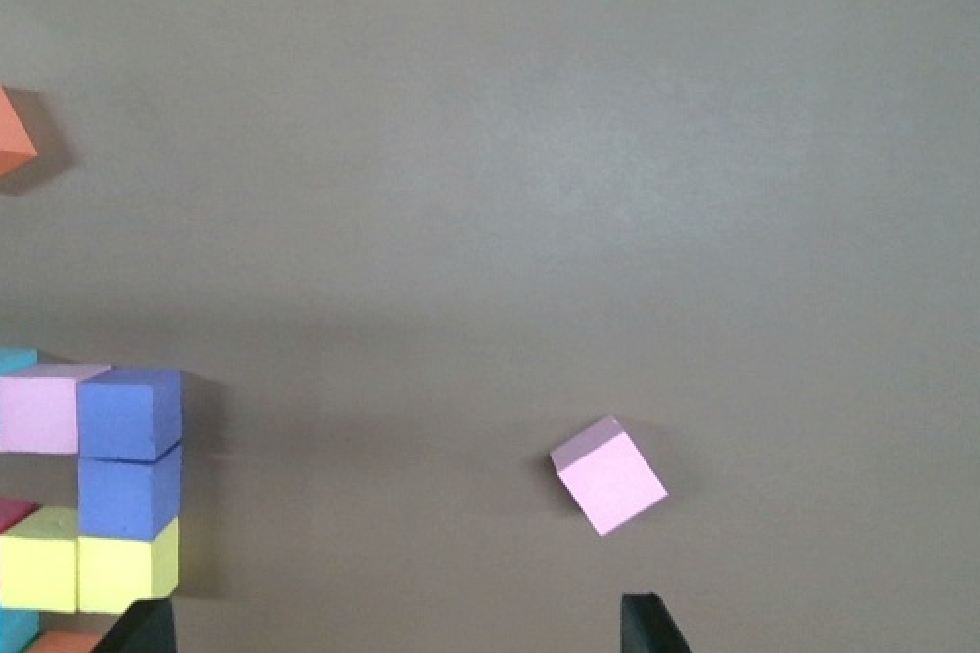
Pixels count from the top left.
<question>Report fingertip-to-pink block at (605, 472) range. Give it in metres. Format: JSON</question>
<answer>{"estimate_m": 0.421}</answer>
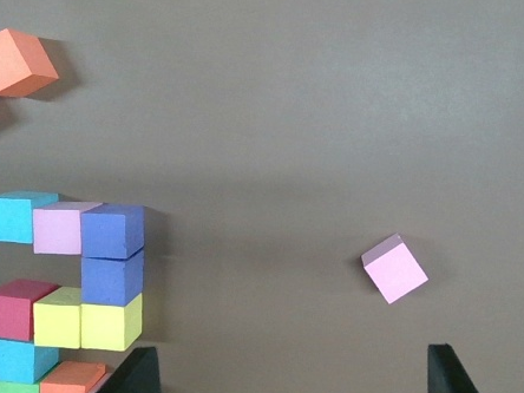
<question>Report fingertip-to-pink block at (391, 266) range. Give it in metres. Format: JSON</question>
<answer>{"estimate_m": 0.427}</answer>
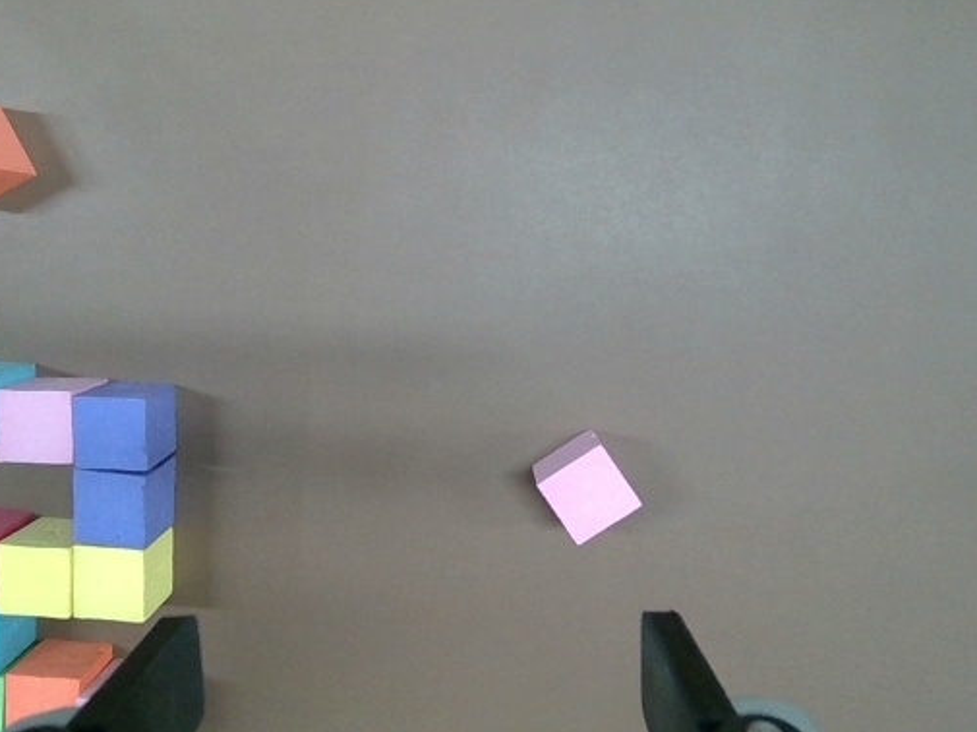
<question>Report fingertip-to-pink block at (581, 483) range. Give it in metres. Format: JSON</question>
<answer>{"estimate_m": 0.427}</answer>
